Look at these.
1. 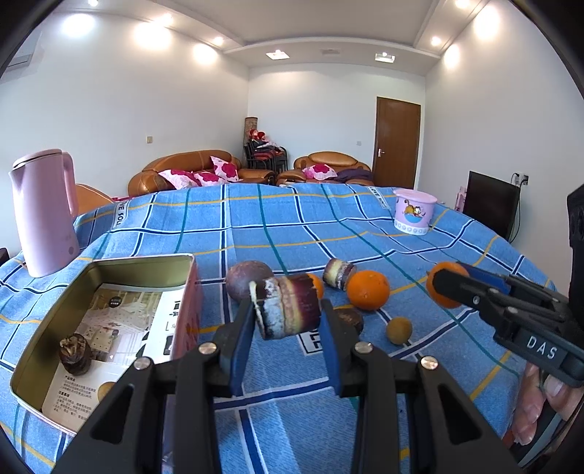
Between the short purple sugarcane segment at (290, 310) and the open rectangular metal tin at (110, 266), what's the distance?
0.24 metres
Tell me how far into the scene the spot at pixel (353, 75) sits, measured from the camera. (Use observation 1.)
3.17 metres
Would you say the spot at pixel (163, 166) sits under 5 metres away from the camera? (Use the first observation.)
yes
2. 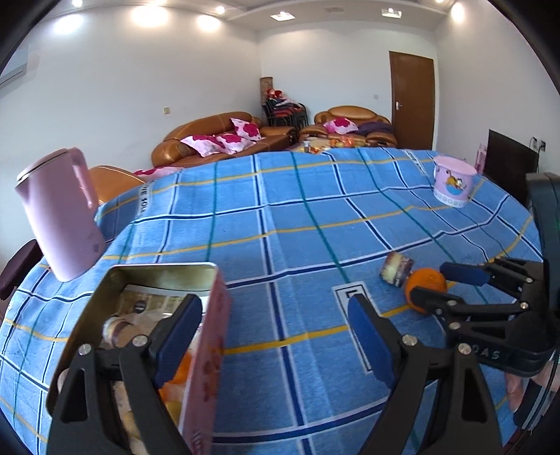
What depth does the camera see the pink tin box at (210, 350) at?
0.14 metres
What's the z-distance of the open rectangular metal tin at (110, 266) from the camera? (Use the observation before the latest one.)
0.21 metres
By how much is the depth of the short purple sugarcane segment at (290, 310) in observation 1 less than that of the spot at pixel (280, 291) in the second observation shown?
0.11 metres
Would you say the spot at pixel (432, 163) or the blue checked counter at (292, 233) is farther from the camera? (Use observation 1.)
the spot at pixel (432, 163)
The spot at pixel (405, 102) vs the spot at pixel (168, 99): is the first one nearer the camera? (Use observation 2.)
no
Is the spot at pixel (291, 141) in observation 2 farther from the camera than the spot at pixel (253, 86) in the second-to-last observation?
no
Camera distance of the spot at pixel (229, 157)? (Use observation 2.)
2.01 metres
